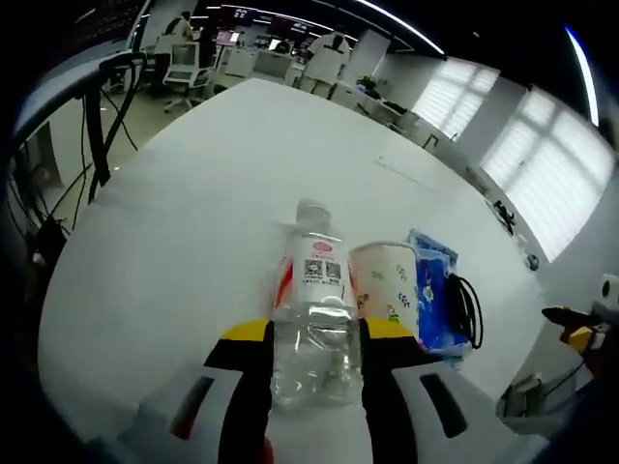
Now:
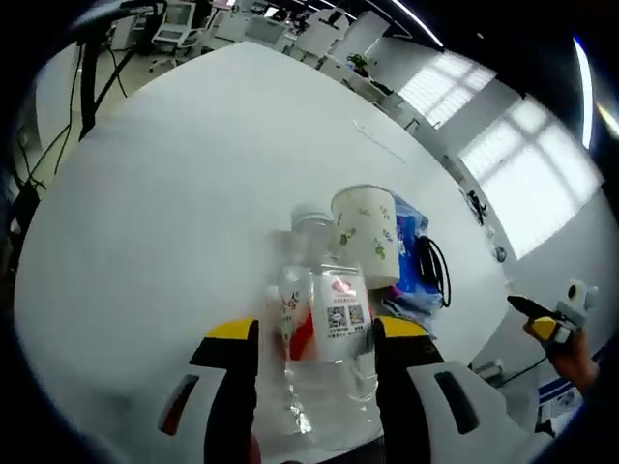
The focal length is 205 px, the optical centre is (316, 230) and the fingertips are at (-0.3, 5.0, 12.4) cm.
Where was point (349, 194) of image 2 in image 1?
[364, 254]
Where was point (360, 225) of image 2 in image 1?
[374, 291]
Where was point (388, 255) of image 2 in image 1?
[403, 321]
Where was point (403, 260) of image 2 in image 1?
[431, 307]
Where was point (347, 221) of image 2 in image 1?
[362, 285]
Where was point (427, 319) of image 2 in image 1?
[457, 361]
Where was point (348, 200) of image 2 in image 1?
[363, 261]
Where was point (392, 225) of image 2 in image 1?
[410, 286]
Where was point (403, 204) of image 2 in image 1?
[429, 244]
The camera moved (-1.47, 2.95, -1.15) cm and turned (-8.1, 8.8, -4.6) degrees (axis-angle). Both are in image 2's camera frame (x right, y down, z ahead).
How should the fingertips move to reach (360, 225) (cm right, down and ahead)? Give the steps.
In image 1: (374, 291)
Lens distortion: too large to triangulate
Depth by eye ≈ 16.0 cm
Right of the camera = (x - centre x) · depth / focal length = (360 - 316) · 16.0 / 205 = 3.4 cm
Down from the camera = (y - centre y) · depth / focal length = (225 - 230) · 16.0 / 205 = -0.4 cm
Offset = (right, down, depth) - fingertips = (3.4, -0.4, 16.0) - (-0.3, 5.0, 12.4) = (3.7, -5.4, 3.6) cm
Between the fingers? no
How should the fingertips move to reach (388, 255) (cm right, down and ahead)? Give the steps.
In image 1: (403, 321)
Lens distortion: too large to triangulate
Depth by eye ≈ 15.5 cm
Right of the camera ≈ 5.7 cm
Down from the camera ≈ 2.0 cm
Offset = (right, down, depth) - fingertips = (5.7, 2.0, 15.5) - (-0.3, 5.0, 12.4) = (6.0, -3.0, 3.1) cm
Between the fingers? no
